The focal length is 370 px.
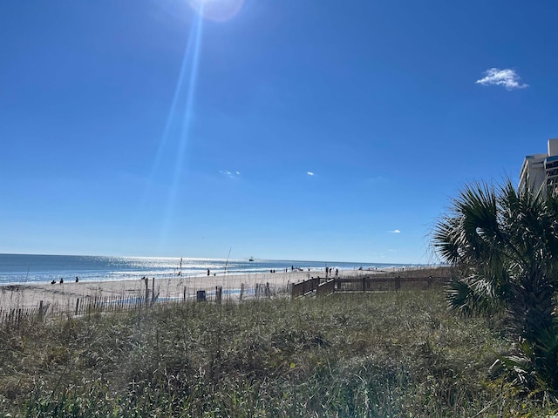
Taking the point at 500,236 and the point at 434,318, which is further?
the point at 434,318

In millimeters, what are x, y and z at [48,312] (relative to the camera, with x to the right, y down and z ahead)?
(-7211, 3231, 11562)

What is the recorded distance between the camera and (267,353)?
5.75 meters

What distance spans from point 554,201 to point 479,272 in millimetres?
1763

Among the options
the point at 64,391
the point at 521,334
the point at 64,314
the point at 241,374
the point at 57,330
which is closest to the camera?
the point at 64,391

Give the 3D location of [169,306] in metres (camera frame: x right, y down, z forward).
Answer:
(-2.92, 2.62, 9.88)

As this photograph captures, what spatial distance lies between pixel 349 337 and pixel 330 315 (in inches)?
81.7

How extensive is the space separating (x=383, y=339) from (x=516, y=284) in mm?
2571

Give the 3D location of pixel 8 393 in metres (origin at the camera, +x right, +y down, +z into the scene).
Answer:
(-3.34, 2.28, 4.56)

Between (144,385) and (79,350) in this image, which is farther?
(79,350)

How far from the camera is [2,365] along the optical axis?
5547 millimetres

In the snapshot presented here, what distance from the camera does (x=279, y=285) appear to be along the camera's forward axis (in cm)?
3781

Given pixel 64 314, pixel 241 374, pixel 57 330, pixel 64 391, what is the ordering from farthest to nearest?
pixel 64 314
pixel 57 330
pixel 241 374
pixel 64 391

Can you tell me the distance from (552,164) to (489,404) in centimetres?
1587

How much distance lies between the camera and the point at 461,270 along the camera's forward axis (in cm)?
837

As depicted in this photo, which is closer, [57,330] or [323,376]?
[323,376]

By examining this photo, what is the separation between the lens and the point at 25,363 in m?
5.61

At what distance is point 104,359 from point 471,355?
542cm

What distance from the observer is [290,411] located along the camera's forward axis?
350cm

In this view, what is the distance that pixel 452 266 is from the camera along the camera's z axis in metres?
7.90

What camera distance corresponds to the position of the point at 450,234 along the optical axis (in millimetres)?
7629

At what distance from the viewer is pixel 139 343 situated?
609 cm

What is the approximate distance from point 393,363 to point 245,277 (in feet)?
158
